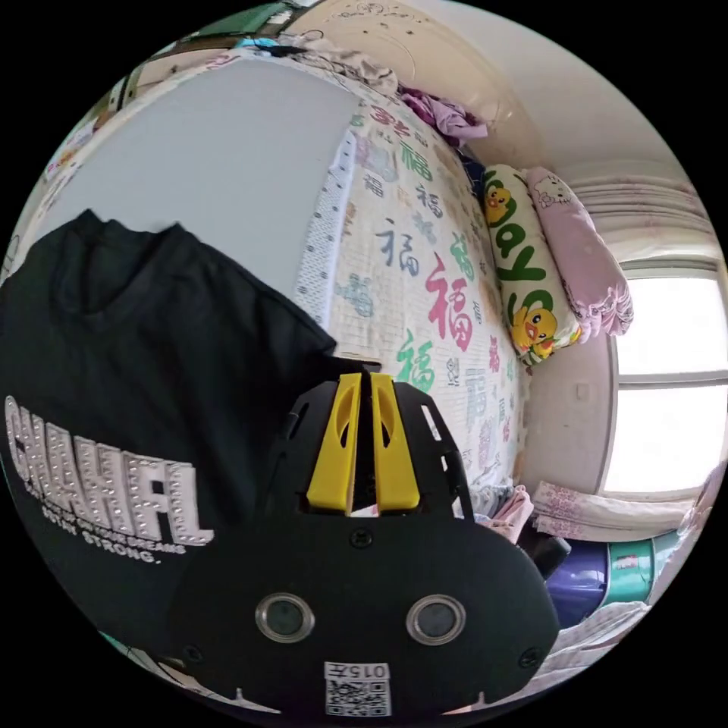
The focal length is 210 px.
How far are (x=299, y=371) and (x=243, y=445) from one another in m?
0.094

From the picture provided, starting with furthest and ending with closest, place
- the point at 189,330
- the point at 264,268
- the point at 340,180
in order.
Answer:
the point at 340,180 > the point at 264,268 > the point at 189,330

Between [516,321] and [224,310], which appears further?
[516,321]

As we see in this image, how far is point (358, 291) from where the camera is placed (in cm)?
28.7

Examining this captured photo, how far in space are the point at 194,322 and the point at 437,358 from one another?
1.252 ft

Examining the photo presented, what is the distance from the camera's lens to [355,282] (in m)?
0.284

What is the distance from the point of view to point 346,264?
0.905 feet

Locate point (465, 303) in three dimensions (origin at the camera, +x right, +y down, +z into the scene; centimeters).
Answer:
(25.2, -17.1, 49.1)

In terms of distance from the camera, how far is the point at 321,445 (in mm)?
79

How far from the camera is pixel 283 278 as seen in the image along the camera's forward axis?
21.5 cm

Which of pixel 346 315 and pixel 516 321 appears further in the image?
pixel 516 321

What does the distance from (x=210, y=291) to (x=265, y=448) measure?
0.529ft

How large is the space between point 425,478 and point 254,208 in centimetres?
30.1

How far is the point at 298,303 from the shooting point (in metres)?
0.228

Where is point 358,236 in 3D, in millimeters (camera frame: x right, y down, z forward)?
(-12, -208, 291)

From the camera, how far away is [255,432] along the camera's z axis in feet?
0.607

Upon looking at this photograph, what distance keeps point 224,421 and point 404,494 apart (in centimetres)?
17.7

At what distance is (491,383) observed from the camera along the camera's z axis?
584 mm

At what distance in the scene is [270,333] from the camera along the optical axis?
19.5 cm

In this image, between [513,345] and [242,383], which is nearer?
[242,383]

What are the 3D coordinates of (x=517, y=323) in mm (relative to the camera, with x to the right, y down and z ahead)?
(577, -182, 678)

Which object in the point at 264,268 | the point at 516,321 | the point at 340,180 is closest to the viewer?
the point at 264,268

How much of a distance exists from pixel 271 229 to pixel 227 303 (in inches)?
4.27
